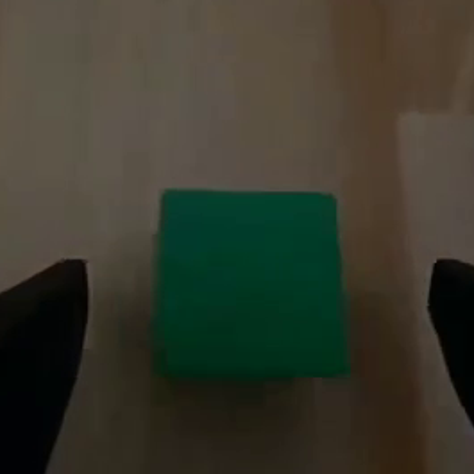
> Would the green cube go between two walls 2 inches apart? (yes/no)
Yes.
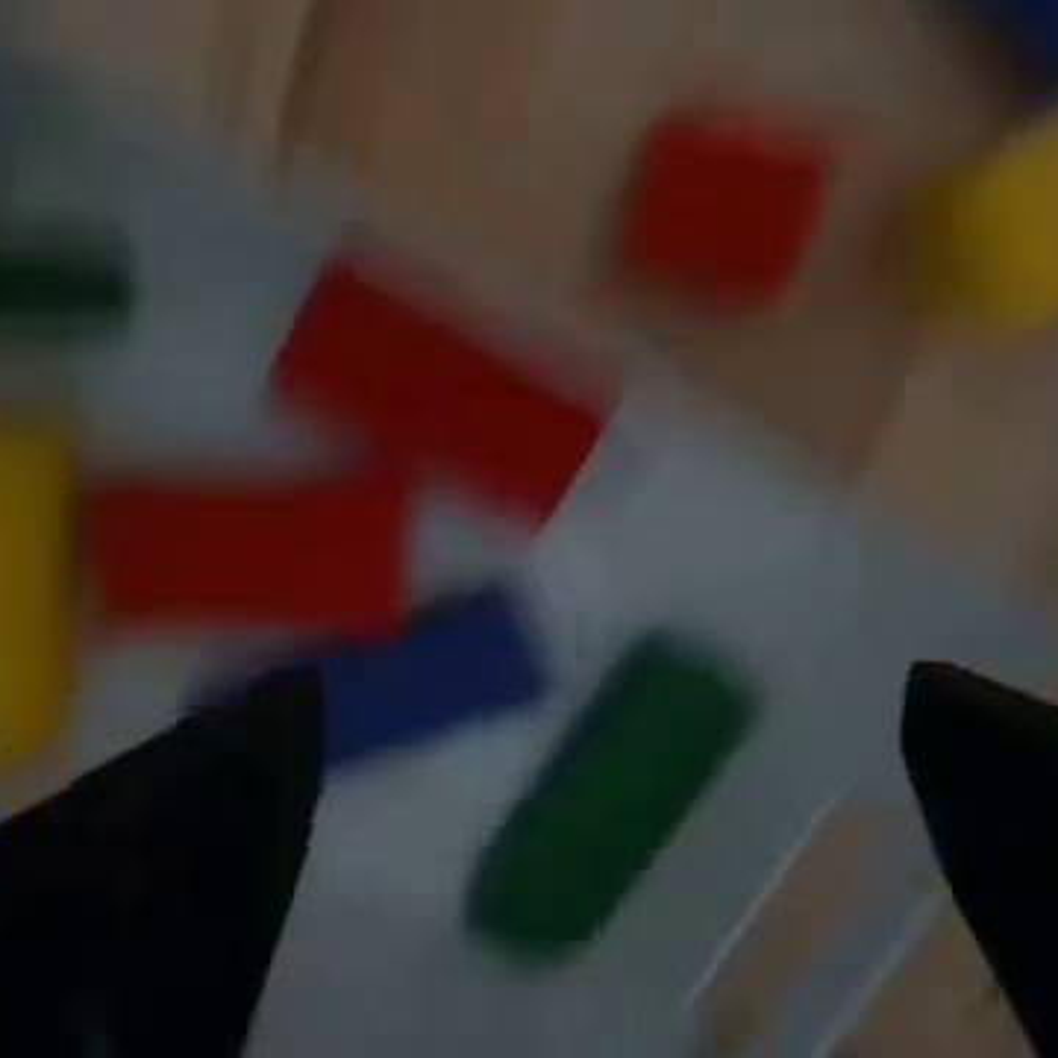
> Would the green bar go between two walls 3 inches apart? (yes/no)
Yes.
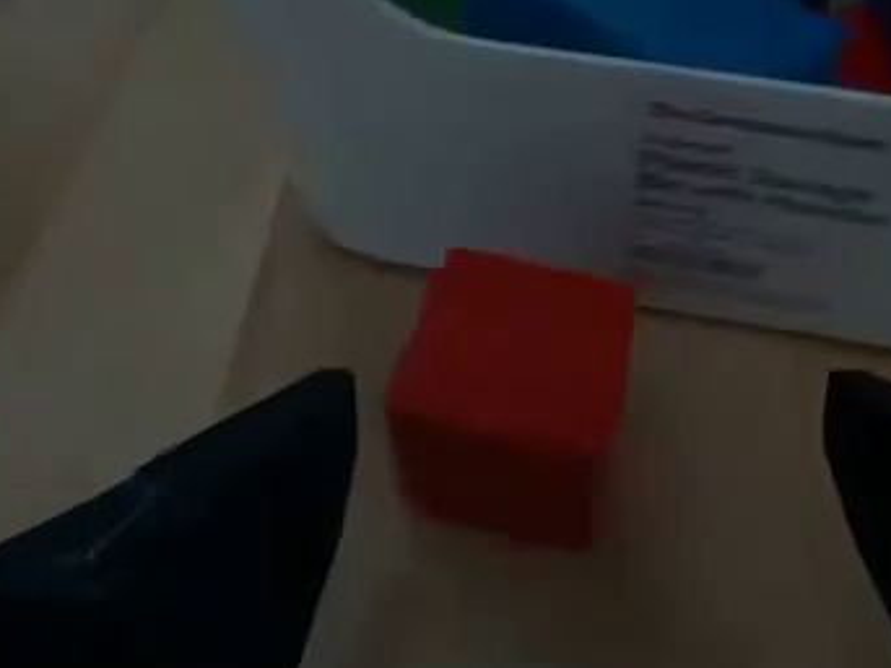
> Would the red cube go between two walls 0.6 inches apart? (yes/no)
No.
